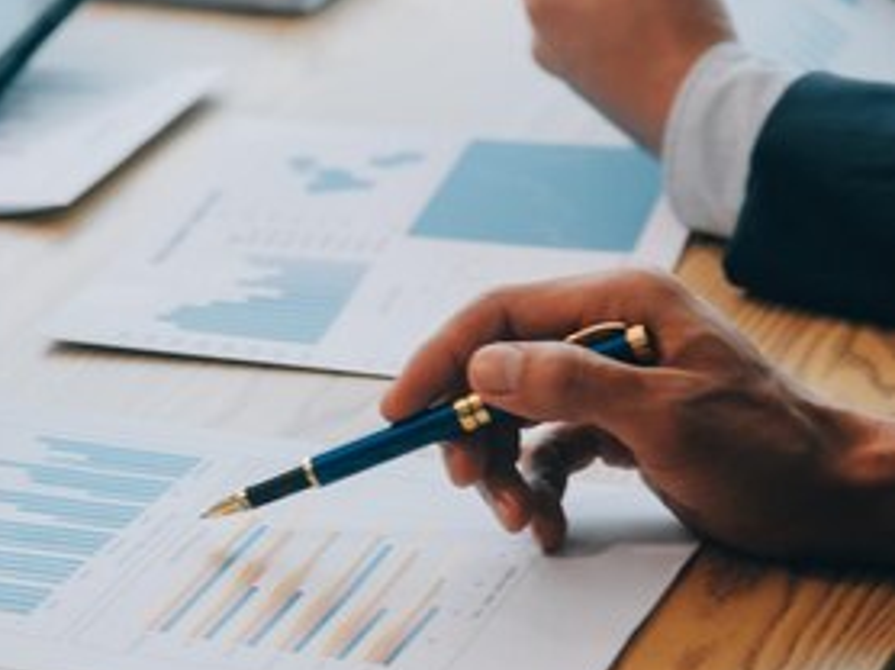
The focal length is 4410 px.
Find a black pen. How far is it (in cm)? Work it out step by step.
Location: (423, 430)
Endpoints: (207, 516), (648, 333)
Apparent size = √((648 − 207)² + (516 − 333)²) = 477 px
Physical size ≈ 13.3 cm
Depth = focal length × physical size ÷ apparent size = 4410 × 13.3 ÷ 477 = 123.0 cm
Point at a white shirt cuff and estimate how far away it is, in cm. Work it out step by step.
Location: (719, 133)
Endpoints: (690, 227), (742, 46)
Apparent size = √((742 − 690)² + (227 − 46)²) = 188 px
Physical size ≈ 6.1 cm
Depth = focal length × physical size ÷ apparent size = 4410 × 6.1 ÷ 188 = 143.1 cm
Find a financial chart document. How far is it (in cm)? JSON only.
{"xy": [178, 581], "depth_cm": 120.2}
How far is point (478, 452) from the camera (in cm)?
123.4
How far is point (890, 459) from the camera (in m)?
1.222
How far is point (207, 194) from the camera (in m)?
1.476
